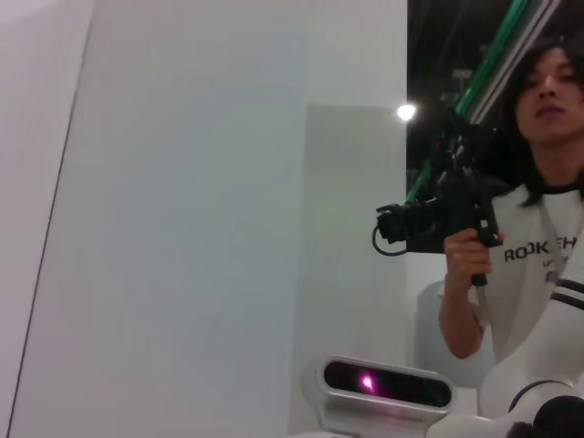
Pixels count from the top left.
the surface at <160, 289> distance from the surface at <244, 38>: 473 mm
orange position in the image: no orange visible
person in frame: yes
